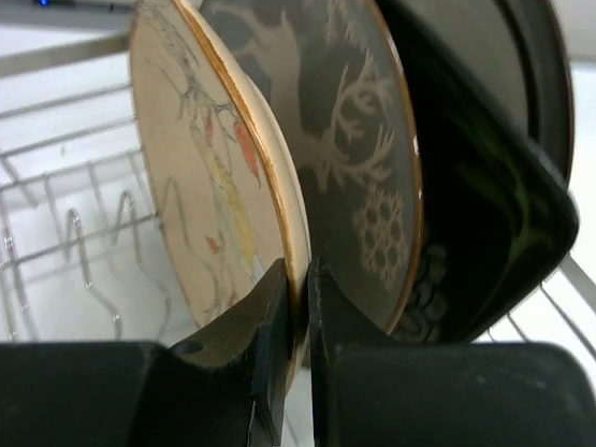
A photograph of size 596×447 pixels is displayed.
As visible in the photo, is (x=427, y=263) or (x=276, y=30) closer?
(x=427, y=263)

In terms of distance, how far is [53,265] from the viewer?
30.6 centimetres

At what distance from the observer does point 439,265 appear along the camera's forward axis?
160mm

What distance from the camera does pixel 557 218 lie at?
0.108 metres

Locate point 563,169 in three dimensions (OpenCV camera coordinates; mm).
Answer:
(97, -20, 150)

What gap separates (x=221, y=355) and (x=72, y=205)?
310 mm

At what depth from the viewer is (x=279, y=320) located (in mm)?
110

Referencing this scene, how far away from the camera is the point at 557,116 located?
14.8cm

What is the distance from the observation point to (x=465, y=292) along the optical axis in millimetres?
150

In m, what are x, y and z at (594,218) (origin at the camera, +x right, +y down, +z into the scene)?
(0.264, -0.004, 0.364)

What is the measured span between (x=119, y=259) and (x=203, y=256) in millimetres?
125

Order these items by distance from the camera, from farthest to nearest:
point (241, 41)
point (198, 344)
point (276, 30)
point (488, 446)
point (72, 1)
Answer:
point (72, 1)
point (241, 41)
point (276, 30)
point (198, 344)
point (488, 446)

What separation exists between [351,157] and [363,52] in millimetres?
41

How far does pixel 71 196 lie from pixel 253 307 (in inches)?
11.55

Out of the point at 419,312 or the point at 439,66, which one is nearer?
the point at 439,66

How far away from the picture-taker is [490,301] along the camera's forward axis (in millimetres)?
141

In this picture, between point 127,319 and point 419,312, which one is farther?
point 127,319

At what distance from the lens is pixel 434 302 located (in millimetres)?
167

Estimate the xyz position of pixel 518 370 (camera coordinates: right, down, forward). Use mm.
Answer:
(17, 11, 31)

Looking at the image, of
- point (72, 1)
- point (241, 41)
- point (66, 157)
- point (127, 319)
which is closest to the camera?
point (241, 41)

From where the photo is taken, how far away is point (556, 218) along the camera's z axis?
0.109 metres

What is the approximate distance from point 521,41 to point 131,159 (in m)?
0.304

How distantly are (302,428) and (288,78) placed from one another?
199 millimetres
